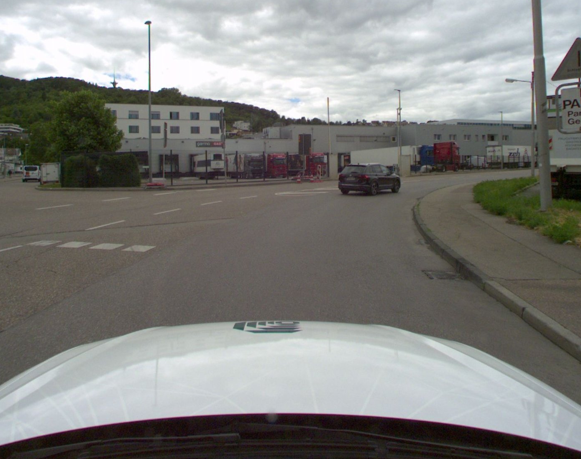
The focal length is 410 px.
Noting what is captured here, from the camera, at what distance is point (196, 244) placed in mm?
7958

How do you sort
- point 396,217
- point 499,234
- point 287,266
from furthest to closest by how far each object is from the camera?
1. point 396,217
2. point 499,234
3. point 287,266

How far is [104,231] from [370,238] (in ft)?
19.8

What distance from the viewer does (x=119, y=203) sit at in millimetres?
14828

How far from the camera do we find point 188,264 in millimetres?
6508

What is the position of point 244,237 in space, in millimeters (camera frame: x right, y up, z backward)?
(-1020, -152, -8864)

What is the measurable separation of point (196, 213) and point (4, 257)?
20.5 ft

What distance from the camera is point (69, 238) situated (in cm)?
835

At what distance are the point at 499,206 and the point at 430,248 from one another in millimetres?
4309

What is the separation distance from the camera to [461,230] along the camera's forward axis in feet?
30.4

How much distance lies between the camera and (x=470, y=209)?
43.0 ft

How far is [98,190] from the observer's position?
20135 mm

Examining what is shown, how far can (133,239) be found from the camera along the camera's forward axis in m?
8.23

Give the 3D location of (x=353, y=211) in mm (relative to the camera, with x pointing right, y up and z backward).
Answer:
(2067, 633, -13921)

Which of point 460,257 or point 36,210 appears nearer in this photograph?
point 460,257

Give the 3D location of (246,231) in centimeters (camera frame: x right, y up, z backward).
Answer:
(-108, -3, -961)

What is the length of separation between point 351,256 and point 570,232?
3.92 meters

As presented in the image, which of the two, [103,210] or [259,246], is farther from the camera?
[103,210]

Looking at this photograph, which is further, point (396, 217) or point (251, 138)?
point (251, 138)

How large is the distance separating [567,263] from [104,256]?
707 cm

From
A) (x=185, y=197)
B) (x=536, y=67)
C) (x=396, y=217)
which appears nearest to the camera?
(x=536, y=67)

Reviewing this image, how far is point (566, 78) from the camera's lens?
7.60 metres

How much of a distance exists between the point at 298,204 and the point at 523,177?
18548 millimetres
